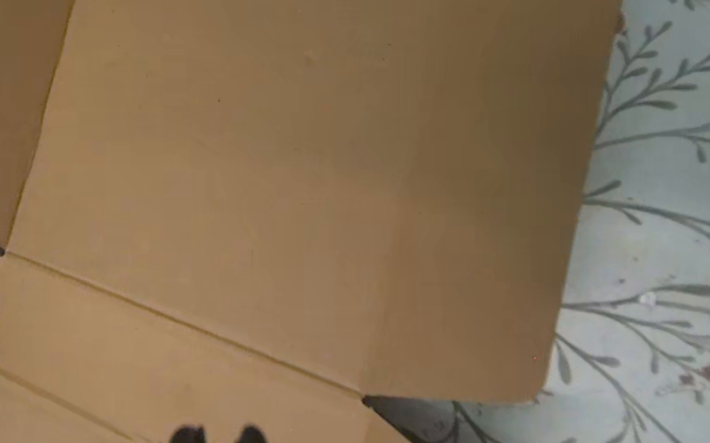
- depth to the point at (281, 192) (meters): 0.21
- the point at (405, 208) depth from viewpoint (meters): 0.20
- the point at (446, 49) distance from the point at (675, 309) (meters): 0.09
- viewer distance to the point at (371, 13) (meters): 0.20
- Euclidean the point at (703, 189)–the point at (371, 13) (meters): 0.10
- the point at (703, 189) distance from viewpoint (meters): 0.19
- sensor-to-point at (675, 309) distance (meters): 0.20
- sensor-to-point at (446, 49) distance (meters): 0.20
